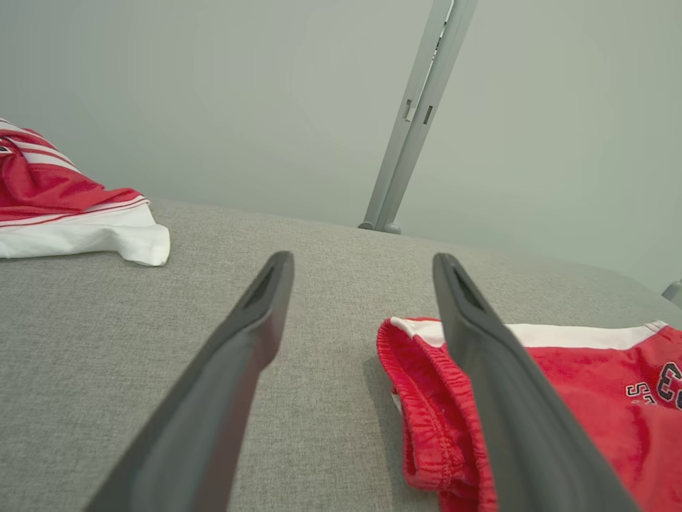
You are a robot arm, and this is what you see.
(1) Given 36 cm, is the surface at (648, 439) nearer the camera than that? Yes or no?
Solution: Yes
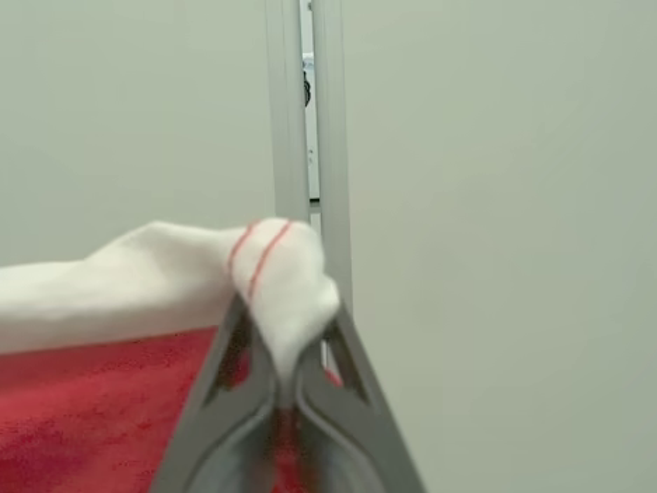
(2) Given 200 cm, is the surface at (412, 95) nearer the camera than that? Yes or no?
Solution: Yes
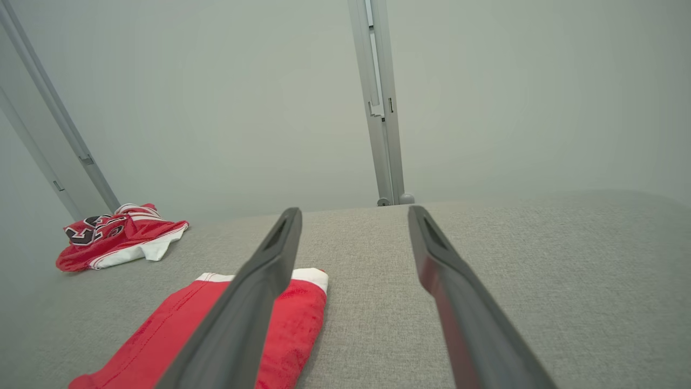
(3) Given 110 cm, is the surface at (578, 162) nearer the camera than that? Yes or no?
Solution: Yes
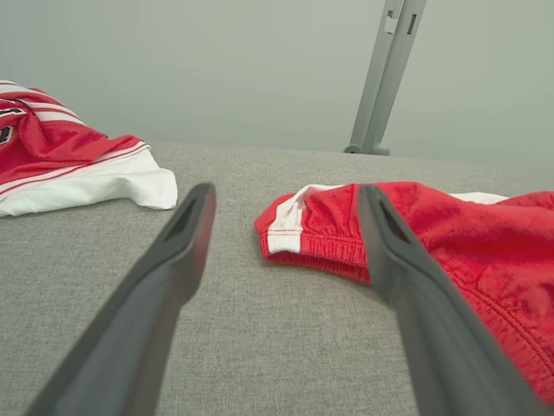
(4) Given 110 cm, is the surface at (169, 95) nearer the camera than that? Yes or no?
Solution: Yes
